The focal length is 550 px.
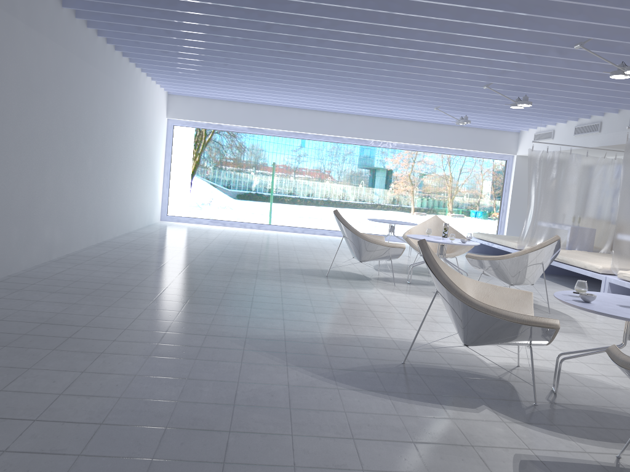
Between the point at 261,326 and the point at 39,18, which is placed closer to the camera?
the point at 261,326

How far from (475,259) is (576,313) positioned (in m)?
1.12

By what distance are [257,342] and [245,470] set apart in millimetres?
1508

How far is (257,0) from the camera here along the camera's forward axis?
15.3 feet

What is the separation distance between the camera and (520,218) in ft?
36.8

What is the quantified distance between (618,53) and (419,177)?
784cm

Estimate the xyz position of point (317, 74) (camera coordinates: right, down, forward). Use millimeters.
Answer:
(36, -2130, 7170)

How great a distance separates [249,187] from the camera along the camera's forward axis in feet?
41.0

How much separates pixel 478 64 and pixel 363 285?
2694mm

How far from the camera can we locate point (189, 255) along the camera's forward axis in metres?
6.63

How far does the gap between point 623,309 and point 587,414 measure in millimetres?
561

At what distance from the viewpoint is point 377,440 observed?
2230 mm

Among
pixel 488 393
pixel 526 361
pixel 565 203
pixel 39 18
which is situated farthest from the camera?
pixel 565 203

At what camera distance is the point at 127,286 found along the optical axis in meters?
4.61

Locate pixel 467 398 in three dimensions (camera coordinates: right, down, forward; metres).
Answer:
(0.78, 0.83, 2.80)

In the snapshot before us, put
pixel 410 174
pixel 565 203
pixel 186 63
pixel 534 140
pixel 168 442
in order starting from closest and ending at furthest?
1. pixel 168 442
2. pixel 186 63
3. pixel 565 203
4. pixel 534 140
5. pixel 410 174

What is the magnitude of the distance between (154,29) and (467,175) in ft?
28.7

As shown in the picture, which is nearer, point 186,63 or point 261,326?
point 261,326

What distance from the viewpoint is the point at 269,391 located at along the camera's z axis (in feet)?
8.65

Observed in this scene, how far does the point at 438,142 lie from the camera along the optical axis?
10.9 metres

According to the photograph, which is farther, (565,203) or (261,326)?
(565,203)

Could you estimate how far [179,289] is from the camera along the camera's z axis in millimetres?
4718

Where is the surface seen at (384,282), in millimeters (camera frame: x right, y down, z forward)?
(782, 520, 6108)
